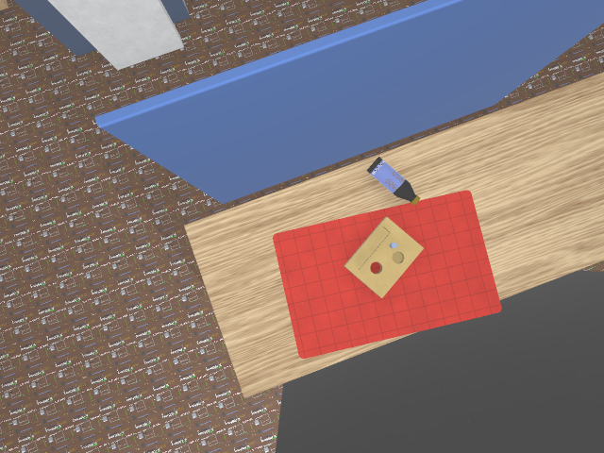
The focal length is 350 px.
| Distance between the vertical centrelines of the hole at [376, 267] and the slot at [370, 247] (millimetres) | 61 |
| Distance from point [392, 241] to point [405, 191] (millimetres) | 153 |
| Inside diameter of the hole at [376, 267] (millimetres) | 37 |
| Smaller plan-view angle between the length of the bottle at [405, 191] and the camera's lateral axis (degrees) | 42 |
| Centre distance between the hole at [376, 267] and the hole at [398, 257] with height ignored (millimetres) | 72 |
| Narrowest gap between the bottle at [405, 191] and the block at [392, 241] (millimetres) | 67 |
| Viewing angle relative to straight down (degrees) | 4 |
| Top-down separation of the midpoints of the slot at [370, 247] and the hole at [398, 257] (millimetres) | 86 |
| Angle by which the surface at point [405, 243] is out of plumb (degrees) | 90 |
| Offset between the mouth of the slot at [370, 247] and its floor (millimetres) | 10 |
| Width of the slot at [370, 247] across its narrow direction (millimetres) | 30 |
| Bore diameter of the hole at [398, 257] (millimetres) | 36 |
